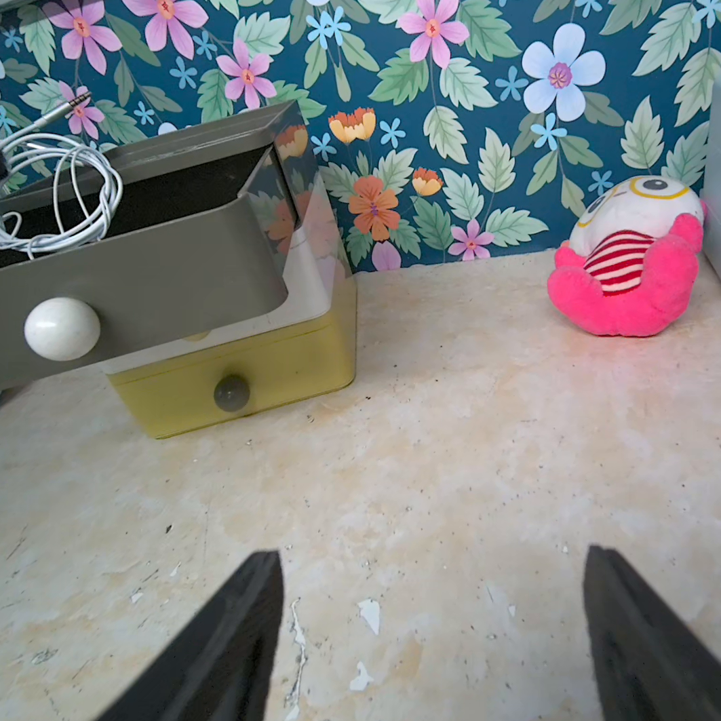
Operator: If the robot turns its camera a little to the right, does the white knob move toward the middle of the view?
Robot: No.
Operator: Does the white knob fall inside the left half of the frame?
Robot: Yes.
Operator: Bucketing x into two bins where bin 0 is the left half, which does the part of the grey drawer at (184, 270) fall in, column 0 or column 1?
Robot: Column 0.
